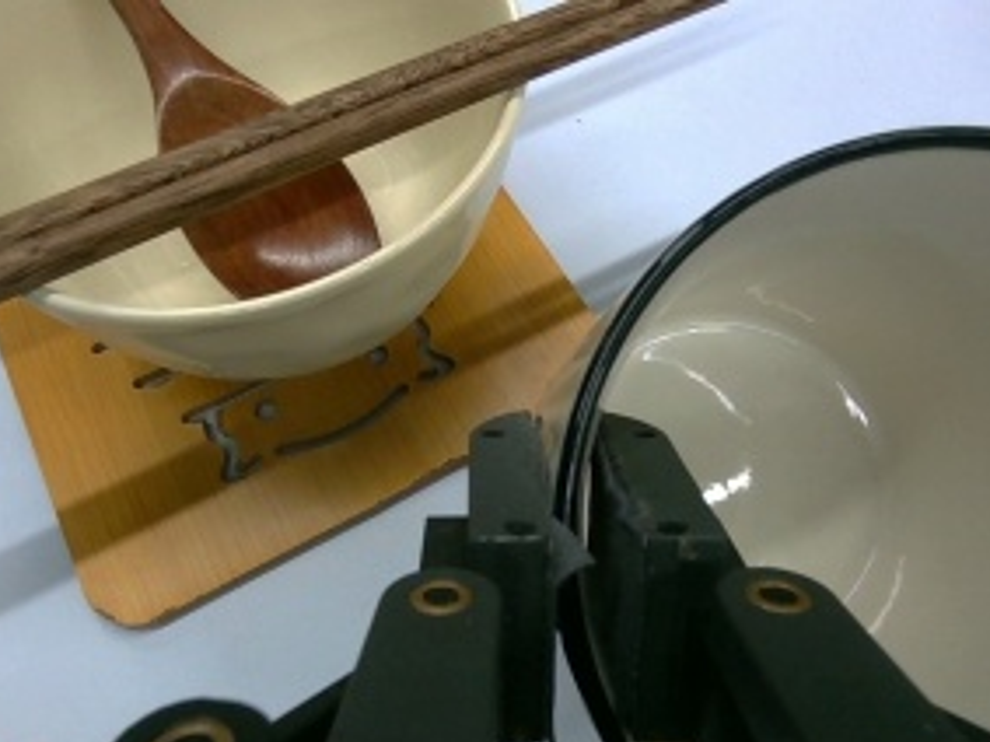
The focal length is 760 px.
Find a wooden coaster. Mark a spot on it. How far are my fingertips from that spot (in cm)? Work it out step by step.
Where the fingertips would meet: pixel (567, 465), depth ≈ 11.2 cm
Wooden coaster: pixel (204, 470), depth ≈ 18.4 cm
Ahead = object depth − fingertip depth = 18.4 − 11.2 = 7.2 cm
Right of the fingertips ≈ -8.2 cm
Down from the fingertips ≈ 0.6 cm
Straight-line distance = √(ahead² + right² + down²) = √(7.2² + (-8.2)² + 0.6²) = 10.9 cm
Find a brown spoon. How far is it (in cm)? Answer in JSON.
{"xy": [292, 236], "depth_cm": 17.1}
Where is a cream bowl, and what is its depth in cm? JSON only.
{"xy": [22, 96], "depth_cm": 16.9}
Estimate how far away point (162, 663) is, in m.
0.171
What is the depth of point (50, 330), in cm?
19.8
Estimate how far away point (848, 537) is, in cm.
17.2
